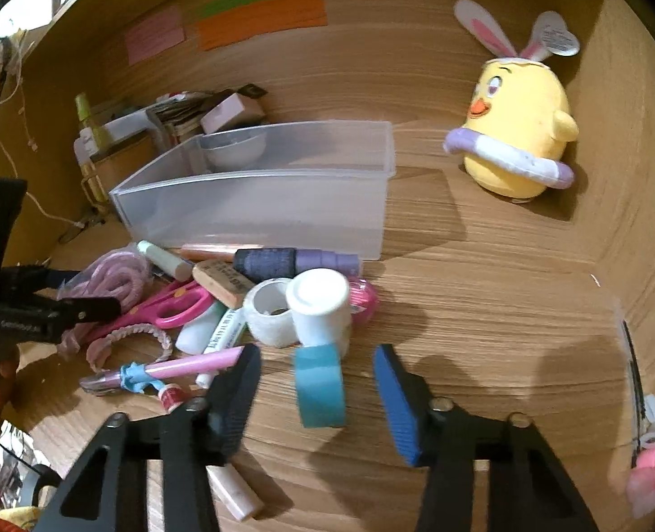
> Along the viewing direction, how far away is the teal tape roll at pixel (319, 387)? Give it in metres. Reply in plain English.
I'd estimate 0.101m.
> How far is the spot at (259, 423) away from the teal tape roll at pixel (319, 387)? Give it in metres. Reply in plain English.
Close to 0.049m.
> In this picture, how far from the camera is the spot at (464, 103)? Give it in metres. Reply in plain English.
0.318m or so.
